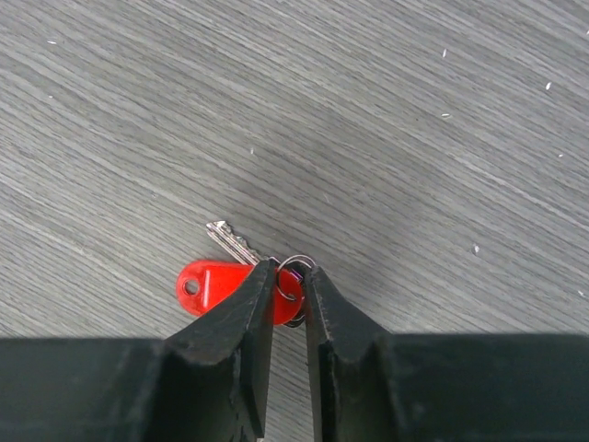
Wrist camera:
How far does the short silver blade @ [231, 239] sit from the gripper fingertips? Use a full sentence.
From the fingertips, the distance to the short silver blade @ [231, 239] comes to 27 millimetres.

